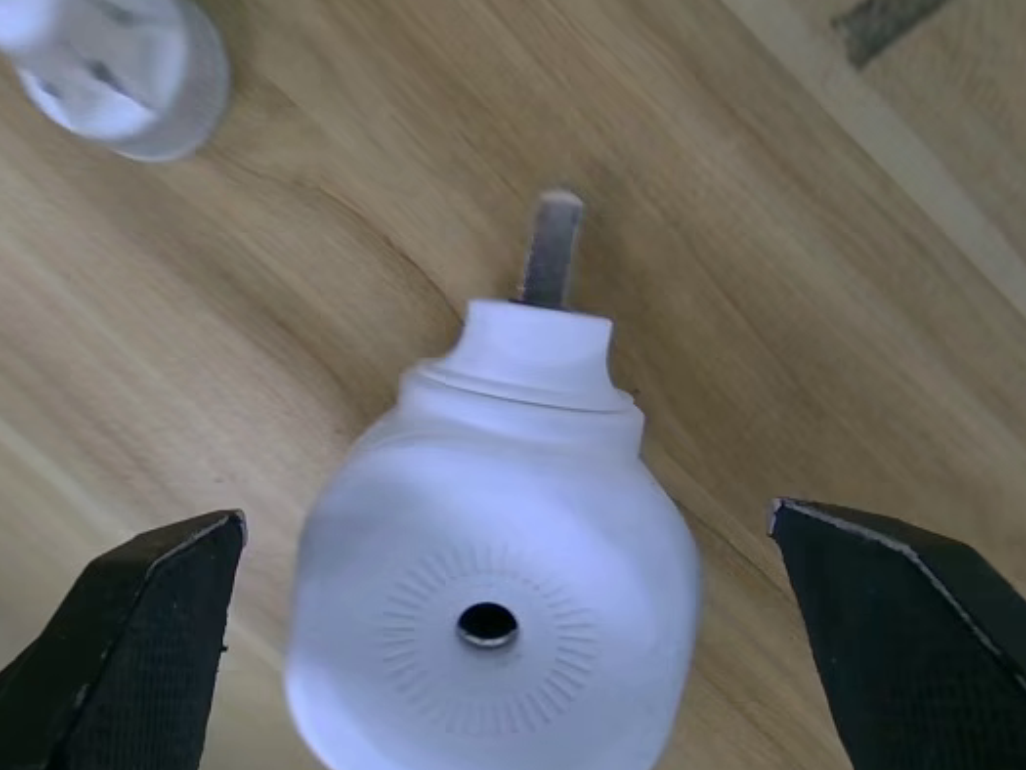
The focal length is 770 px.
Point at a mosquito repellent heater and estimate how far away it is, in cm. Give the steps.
Location: (495, 640)
Endpoints: (334, 480), (684, 524)
Apparent size = √((684 - 334)² + (524 - 480)²) = 353 px
Real size ≈ 4.3 cm
Distance = focal length · real size / apparent size = 770 · 4.3 / 353 = 9.4 cm
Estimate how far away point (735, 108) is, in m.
0.12
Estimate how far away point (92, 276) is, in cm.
12.7
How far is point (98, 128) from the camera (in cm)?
10.8
